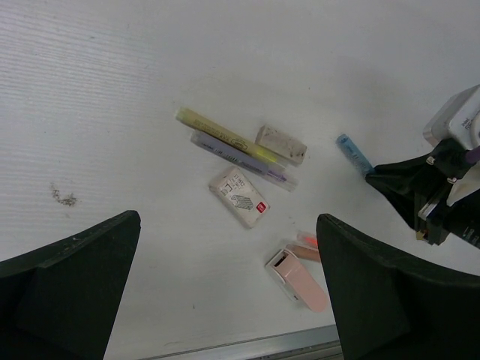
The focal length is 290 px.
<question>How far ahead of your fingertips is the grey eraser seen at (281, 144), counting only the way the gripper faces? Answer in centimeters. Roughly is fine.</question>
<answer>13</answer>
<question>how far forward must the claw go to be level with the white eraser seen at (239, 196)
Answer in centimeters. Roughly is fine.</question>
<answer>8</answer>
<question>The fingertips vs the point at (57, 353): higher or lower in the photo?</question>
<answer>Higher.</answer>
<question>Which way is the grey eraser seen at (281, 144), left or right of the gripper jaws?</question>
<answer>right</answer>
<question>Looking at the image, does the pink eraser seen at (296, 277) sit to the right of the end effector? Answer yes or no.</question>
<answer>Yes.</answer>
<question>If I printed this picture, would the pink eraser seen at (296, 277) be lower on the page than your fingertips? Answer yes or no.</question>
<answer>Yes.</answer>
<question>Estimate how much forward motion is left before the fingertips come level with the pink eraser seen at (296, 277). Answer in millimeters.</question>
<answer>28</answer>
